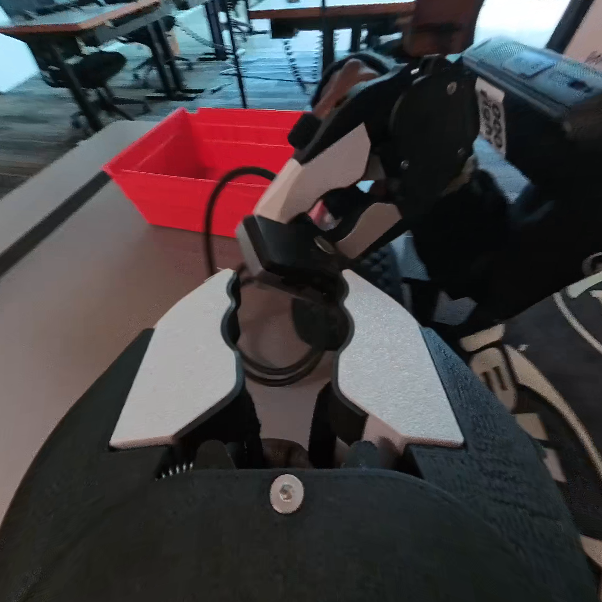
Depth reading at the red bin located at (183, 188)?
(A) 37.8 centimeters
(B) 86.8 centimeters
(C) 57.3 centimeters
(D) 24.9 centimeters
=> (A) 37.8 centimeters
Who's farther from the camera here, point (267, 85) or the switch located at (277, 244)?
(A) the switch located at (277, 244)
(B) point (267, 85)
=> (B) point (267, 85)
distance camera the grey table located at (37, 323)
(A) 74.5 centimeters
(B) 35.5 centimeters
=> (B) 35.5 centimeters
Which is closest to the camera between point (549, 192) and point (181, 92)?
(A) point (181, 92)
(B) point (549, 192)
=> (B) point (549, 192)
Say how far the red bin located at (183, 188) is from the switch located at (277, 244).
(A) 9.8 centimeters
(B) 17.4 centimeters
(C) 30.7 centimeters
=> (C) 30.7 centimeters
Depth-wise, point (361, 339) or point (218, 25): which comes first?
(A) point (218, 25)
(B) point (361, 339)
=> (B) point (361, 339)
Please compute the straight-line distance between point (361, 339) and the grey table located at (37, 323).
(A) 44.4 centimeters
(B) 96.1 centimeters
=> (A) 44.4 centimeters
